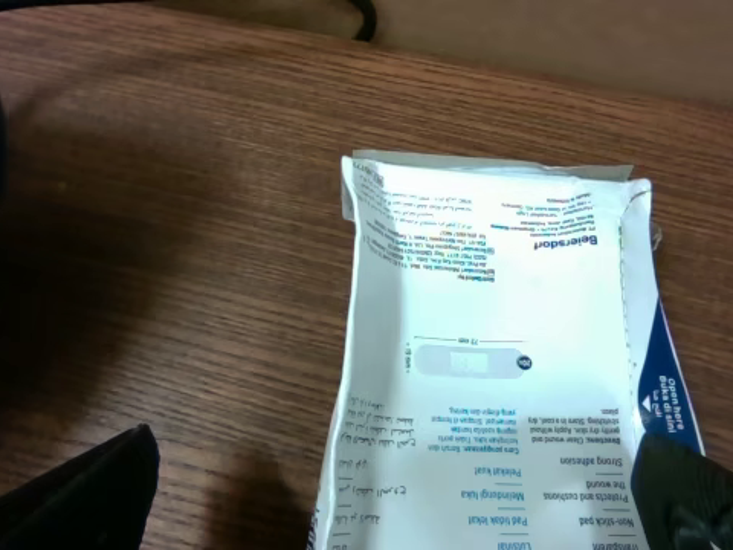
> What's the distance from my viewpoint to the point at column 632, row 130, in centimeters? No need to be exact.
16 centimeters
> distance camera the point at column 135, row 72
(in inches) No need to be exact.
7 inches
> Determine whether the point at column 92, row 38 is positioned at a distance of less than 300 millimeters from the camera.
yes
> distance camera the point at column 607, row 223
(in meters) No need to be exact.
0.14 meters
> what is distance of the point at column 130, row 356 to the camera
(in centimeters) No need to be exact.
13 centimeters
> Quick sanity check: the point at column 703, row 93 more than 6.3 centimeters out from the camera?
yes
